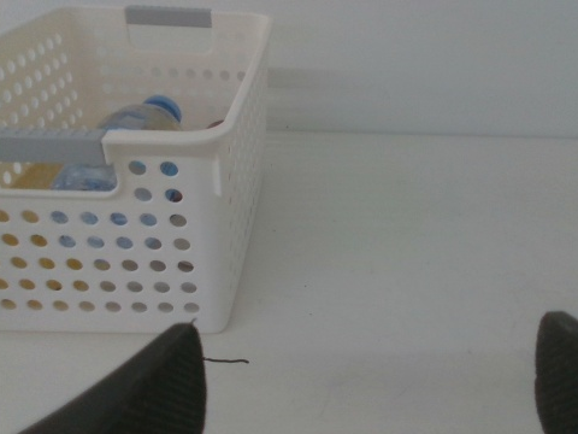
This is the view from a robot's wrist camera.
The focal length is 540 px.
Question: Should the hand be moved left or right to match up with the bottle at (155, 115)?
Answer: left

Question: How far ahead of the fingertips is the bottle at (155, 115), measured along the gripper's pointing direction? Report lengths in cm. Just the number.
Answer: 30.3

